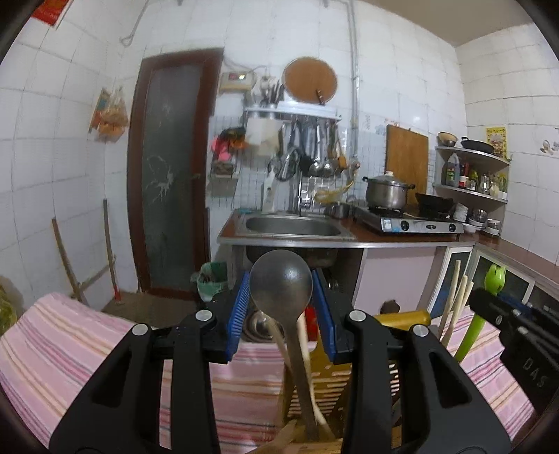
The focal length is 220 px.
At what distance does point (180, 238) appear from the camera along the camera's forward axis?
141.1 cm

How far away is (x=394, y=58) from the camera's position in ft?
3.880

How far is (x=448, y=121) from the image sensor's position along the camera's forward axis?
1.335 meters

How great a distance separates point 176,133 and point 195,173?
1.033 ft

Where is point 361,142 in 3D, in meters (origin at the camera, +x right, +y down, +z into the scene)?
(0.554, -0.543, 1.322)

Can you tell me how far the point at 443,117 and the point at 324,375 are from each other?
2.126 meters

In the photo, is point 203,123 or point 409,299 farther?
point 203,123

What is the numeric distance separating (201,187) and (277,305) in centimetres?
134.6

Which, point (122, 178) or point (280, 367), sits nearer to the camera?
point (280, 367)

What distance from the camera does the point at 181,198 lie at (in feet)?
4.411

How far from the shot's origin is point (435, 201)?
1.077m

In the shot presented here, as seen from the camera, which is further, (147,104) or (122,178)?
(122,178)

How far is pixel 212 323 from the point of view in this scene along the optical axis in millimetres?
74

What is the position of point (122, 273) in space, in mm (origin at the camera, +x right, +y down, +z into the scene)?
(-1315, 432, 1424)

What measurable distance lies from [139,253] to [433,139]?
2548 millimetres

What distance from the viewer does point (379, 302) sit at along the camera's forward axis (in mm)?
1024

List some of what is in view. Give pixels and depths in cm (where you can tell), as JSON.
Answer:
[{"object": "pot", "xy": [386, 190], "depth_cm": 101.8}, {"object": "grey metal spoon", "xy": [281, 283], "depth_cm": 10.9}, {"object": "dark door", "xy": [168, 168], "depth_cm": 128.6}, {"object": "yellow slotted utensil holder", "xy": [330, 370], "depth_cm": 14.3}, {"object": "steel sink", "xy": [290, 227], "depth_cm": 101.9}, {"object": "frog fork", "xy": [491, 283]}]

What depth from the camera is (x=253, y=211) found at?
52.06 inches
